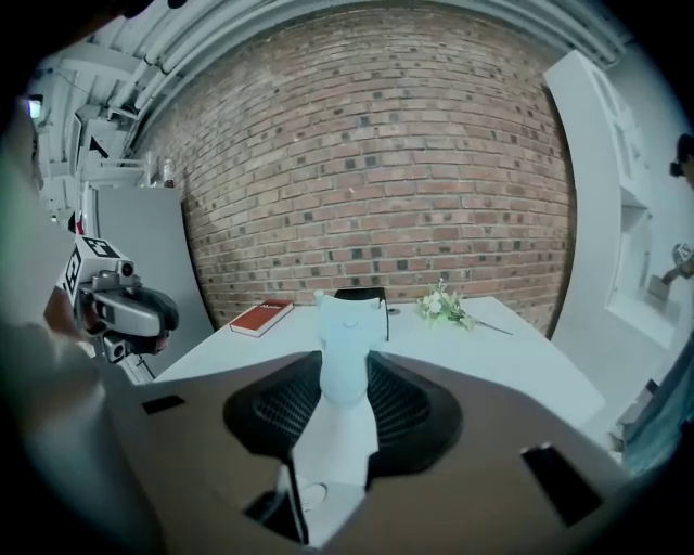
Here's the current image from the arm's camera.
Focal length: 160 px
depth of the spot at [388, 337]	47.4 cm.
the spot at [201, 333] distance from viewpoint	77.9 cm.
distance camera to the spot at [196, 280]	88.0 cm.
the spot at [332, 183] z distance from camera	59.0 cm.
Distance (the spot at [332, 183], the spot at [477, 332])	73.1 cm.
